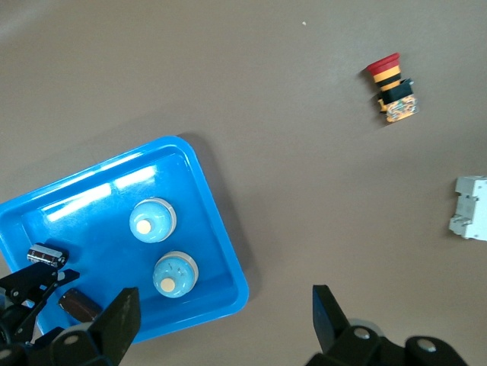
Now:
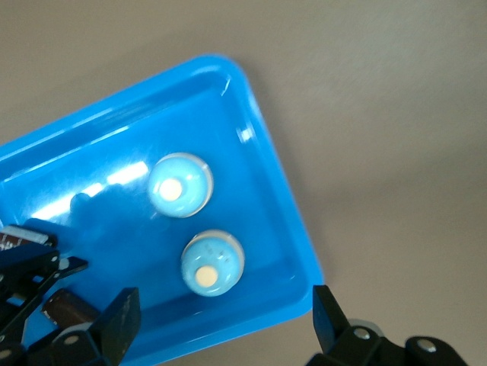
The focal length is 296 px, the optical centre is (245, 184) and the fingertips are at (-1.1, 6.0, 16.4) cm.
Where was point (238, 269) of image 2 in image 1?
[192, 279]
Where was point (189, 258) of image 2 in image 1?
[157, 271]
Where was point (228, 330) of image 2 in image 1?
[188, 320]
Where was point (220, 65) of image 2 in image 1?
[176, 144]
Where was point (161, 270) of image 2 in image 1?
[140, 277]
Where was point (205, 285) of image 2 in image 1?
[167, 290]
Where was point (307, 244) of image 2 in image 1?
[236, 265]
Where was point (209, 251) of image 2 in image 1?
[170, 268]
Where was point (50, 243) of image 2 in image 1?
[63, 257]
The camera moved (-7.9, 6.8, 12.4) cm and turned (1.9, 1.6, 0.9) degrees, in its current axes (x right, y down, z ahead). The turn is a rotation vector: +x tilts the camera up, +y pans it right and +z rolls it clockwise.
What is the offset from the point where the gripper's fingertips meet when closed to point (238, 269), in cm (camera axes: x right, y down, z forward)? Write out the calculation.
Same point in image 1: (192, 279)
Lens distortion: small
Without the rotation = (192, 279) rotated by (-1.9, -1.6, -0.9) degrees = (184, 291)
Shift in x = 184 − 238 = -54 px
Pixels from centre = 184 − 245 = -61 px
Depth = (focal length × move right − pixels from centre × move ahead) ÷ shift = (296 × (-7.9) − (-61) × 12.4) ÷ (-54) = (-2338.4 − (-756.4)) ÷ (-54) = -1582 ÷ (-54) = 29.3 cm
Right of the camera = (x − centre x) × depth ÷ focal length = (238 − 245) × 29.3 ÷ 296 = -0.7 cm
Down from the camera = (y − centre y) × depth ÷ focal length = (269 − 184) × 29.3 ÷ 296 = 8.4 cm
From the fingertips = (right, down, depth) − fingertips = (-0.7, 8.4, 29.3) − (-1.1, 6.0, 16.4) = (0.4, 2.4, 12.9) cm
Would closing now pinch that exact spot? no
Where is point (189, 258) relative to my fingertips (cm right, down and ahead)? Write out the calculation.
Same point in image 1: (157, 271)
Lens distortion: small
Without the rotation = (157, 271) rotated by (-1.9, -1.6, -0.9) degrees = (148, 284)
Shift in x = 148 − 189 = -41 px
Pixels from centre = 148 − 245 = -97 px
Depth = (focal length × move right − pixels from centre × move ahead) ÷ shift = (296 × (-7.9) − (-97) × 12.4) ÷ (-41) = (-2338.4 − (-1202.8)) ÷ (-41) = -1135.6 ÷ (-41) = 27.7 cm
Right of the camera = (x − centre x) × depth ÷ focal length = (189 − 245) × 27.7 ÷ 296 = -5.2 cm
Down from the camera = (y − centre y) × depth ÷ focal length = (258 − 184) × 27.7 ÷ 296 = 6.9 cm
From the fingertips = (right, down, depth) − fingertips = (-5.2, 6.9, 27.7) − (-1.1, 6.0, 16.4) = (-4.1, 0.9, 11.3) cm
Would closing now pinch that exact spot? no
